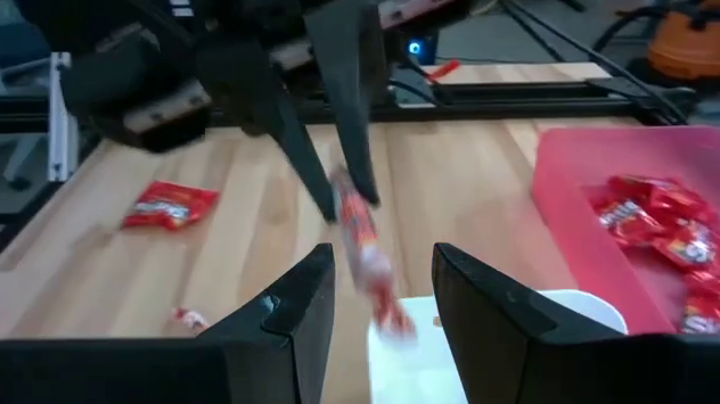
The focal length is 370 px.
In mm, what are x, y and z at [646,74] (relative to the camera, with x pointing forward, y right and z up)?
(2375, 1853, 825)

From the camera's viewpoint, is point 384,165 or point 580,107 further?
point 580,107

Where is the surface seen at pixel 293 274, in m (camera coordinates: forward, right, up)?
(0.083, -0.015, -0.016)

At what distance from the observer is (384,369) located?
23.8cm

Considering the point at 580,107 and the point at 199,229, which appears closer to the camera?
the point at 199,229

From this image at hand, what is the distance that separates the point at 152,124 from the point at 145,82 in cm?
2.3

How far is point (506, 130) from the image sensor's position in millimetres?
492

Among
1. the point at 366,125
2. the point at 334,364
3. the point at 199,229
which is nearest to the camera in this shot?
the point at 366,125

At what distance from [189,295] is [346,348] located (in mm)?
140

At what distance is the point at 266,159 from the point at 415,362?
11.81 inches

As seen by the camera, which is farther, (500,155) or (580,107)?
(580,107)

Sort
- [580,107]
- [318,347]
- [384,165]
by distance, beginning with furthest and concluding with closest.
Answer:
[580,107]
[384,165]
[318,347]

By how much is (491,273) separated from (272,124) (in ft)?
0.33

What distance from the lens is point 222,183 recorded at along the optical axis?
41.6 cm

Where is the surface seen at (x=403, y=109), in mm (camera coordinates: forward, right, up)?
(502, 59, 125)

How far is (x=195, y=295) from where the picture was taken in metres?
0.30

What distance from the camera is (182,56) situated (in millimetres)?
173

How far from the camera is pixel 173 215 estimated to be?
36.3 centimetres

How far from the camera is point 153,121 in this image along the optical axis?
0.565 ft

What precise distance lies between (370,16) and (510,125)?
0.41m

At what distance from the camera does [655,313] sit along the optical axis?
218mm

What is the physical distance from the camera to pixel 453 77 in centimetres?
60.5

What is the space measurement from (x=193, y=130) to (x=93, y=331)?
0.20 metres
